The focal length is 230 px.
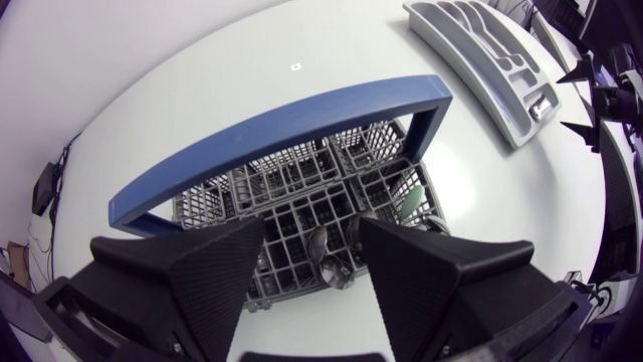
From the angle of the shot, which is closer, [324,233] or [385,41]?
[324,233]

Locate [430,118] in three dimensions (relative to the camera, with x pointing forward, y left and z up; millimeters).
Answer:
(114, -67, 26)

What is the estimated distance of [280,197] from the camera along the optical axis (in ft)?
0.57

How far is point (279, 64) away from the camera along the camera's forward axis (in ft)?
1.30

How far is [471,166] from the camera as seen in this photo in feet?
0.93

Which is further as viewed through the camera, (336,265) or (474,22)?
(474,22)

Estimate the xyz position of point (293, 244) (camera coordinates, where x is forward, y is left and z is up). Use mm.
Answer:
(166, 14, -62)

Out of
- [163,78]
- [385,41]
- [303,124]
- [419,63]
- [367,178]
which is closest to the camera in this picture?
[303,124]

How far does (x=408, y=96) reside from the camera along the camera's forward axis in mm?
91

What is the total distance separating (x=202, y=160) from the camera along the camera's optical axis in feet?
0.28

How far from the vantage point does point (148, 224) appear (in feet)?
0.41

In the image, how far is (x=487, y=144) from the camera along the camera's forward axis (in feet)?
0.96

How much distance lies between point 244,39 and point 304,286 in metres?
0.50

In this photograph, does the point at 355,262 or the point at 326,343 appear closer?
the point at 355,262

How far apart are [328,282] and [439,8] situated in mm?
540

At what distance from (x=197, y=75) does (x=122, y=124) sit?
24.2 centimetres

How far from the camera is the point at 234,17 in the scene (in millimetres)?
485

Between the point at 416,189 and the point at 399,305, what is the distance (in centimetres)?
9.4

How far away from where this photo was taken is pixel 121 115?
16.78 inches

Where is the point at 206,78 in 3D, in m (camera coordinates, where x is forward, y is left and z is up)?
(0.412, 0.218, 0.176)

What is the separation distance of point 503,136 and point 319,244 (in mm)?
373

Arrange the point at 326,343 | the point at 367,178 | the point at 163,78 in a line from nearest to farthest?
the point at 367,178
the point at 326,343
the point at 163,78

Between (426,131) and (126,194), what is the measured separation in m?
0.18
